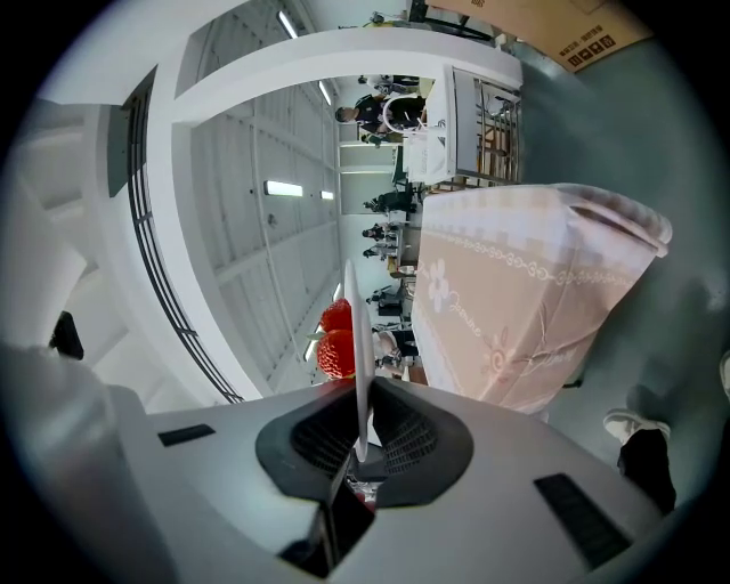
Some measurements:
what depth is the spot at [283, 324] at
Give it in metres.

~2.96 m

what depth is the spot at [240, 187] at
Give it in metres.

~1.73 m

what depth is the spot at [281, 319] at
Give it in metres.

~2.88 m

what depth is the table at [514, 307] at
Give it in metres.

~0.21 m

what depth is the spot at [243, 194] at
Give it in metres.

~1.82 m

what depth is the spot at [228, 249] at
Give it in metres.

~1.70 m

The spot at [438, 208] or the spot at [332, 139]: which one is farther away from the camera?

The spot at [332, 139]

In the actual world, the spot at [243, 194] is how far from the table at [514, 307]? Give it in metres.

~2.82 m

